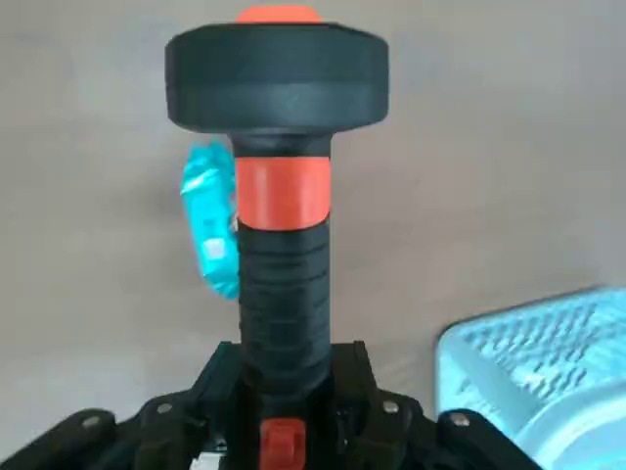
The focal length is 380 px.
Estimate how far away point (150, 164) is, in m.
0.314
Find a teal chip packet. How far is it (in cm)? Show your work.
Location: (207, 188)
Edge pixels: (206, 146), (212, 289)
Size in pixels = √((212 - 206)² + (289 - 146)²) = 143 px
True size ≈ 11.7 cm
Depth = focal length × true size / size in pixels = 380 × 11.7 / 143 = 31.1 cm
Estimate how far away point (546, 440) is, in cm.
25.4
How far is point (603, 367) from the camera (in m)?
0.496
